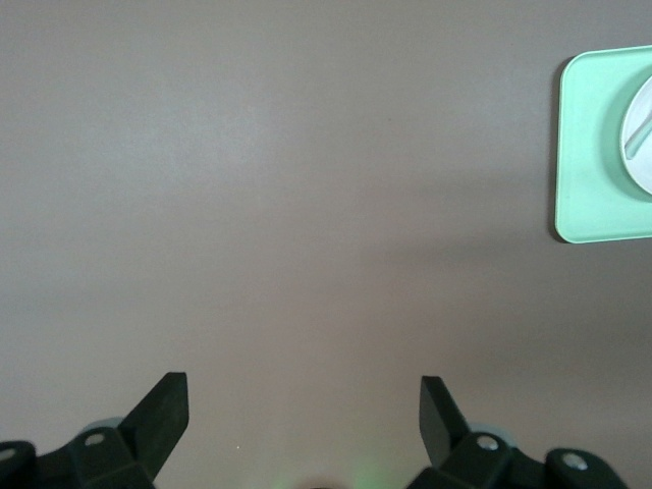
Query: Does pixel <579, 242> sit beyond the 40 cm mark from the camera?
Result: Yes
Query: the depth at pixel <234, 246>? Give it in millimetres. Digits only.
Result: 602
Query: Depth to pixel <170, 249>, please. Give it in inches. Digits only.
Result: 23.8
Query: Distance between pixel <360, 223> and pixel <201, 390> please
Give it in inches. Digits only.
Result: 15.1
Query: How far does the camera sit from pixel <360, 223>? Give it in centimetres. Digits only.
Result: 59.3
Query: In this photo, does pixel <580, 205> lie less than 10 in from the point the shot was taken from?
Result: No
